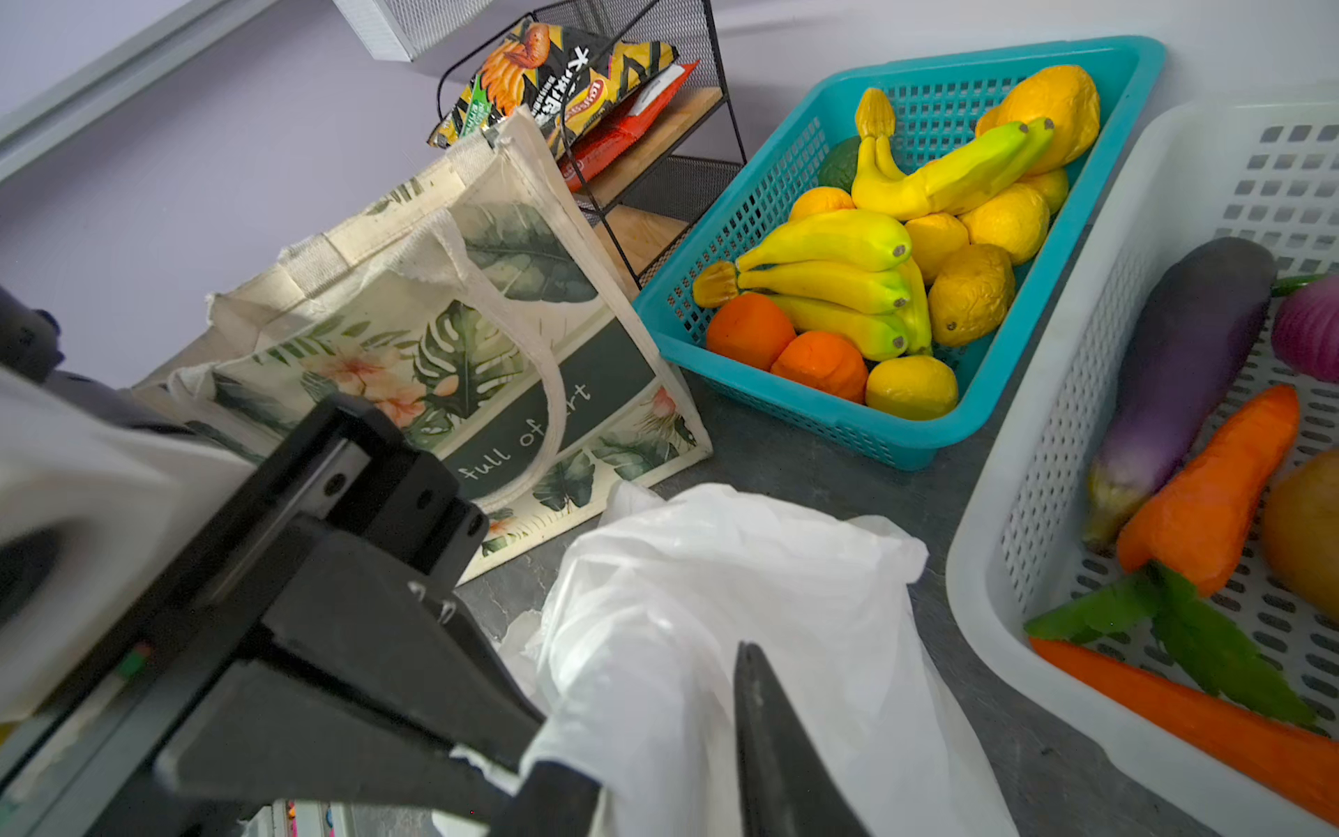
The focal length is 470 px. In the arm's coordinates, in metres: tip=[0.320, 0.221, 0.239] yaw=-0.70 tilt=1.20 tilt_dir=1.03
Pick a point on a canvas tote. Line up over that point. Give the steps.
Canvas tote: pixel (453, 309)
Spot straight below the gripper: (671, 670)
Offset right in the picture ≈ -0.133 m
Offset up in the picture ≈ 0.182 m
Picture right, in the arm's axes = (cos(yaw), sin(yaw)) = (cos(-0.70), sin(-0.70)) = (0.765, -0.644)
Picture up, in the arm's axes = (-sin(yaw), cos(yaw)) = (0.644, 0.765)
Move = offset right × picture right + offset up × picture up = -0.133 × (0.765, -0.644) + 0.182 × (0.644, 0.765) = (0.015, 0.225) m
Goal = tip + move = (0.320, 0.221) + (0.015, 0.225) = (0.335, 0.446) m
Distance to move = √(0.015² + 0.225²) = 0.225 m
Lined up before moving (within 0.02 m)? 0.225 ≥ 0.02, so no
